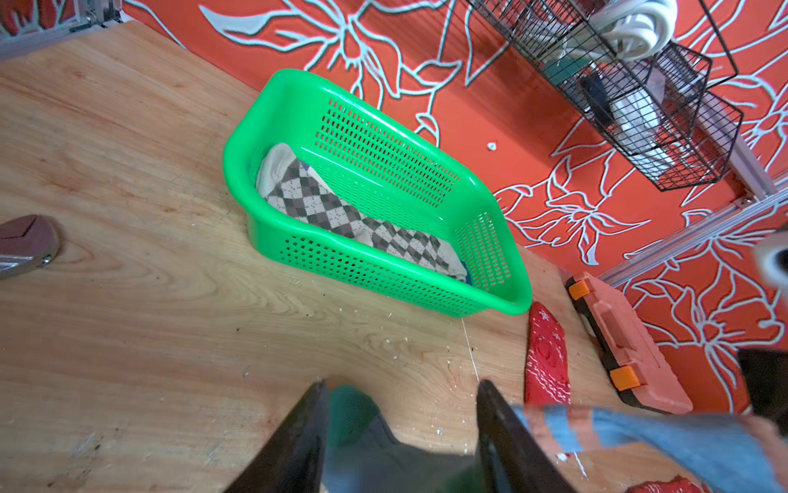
Looking from the green basket near 379,165 in the image, is the red snowflake sock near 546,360 up or down?
Answer:
Down
Toward the red snowflake sock: must the green basket near 379,165 shift left or right in the frame?
Answer:
Right
If the gripper moves 10 inches forward, will its fingertips overshoot the green basket near 379,165? Answer yes or no.
Answer:
No
